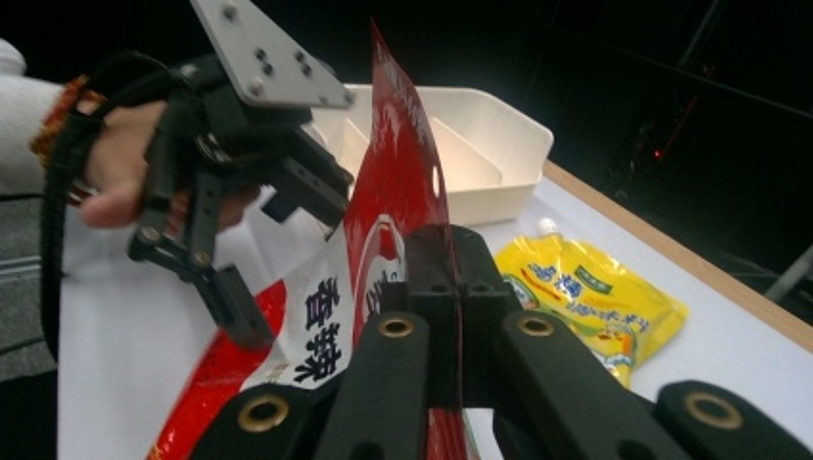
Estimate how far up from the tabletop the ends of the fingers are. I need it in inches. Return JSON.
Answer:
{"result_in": 5.8}
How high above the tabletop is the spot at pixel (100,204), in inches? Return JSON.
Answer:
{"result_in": 3.7}
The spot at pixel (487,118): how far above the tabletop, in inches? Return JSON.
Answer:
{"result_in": 2.7}
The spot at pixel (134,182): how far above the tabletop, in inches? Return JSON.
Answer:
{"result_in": 3.9}
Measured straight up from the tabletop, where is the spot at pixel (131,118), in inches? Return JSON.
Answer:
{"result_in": 4.5}
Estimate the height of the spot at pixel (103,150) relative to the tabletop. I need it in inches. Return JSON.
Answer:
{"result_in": 4.0}
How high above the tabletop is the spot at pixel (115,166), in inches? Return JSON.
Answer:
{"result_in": 3.9}
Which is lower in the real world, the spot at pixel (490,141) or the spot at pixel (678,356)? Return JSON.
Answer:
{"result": "spot at pixel (678,356)"}
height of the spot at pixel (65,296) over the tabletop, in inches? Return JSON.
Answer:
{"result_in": 0.0}
